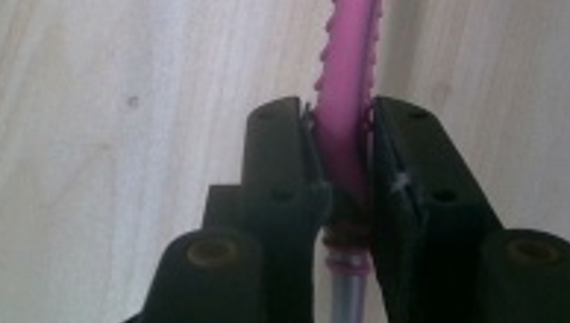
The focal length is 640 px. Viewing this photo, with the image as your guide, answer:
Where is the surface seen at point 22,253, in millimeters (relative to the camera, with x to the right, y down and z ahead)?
(-74, 26, 181)

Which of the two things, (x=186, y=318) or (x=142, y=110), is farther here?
(x=142, y=110)

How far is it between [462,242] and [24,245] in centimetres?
14.0

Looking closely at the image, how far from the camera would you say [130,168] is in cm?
17.9

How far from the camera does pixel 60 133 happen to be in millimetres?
178

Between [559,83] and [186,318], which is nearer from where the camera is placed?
[186,318]

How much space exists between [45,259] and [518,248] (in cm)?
14.2

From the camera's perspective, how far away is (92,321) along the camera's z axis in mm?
182

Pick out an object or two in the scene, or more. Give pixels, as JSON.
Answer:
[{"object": "toothbrush", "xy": [354, 10]}]

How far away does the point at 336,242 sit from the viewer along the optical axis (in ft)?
0.353

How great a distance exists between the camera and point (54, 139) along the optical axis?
178mm

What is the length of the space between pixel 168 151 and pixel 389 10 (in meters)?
0.073

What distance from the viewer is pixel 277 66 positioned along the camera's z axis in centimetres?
17.6

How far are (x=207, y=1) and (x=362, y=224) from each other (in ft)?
0.310

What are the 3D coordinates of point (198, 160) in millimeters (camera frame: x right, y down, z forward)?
(-24, -1, 178)

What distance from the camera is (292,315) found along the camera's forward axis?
81mm

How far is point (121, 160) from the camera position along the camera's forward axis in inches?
7.03
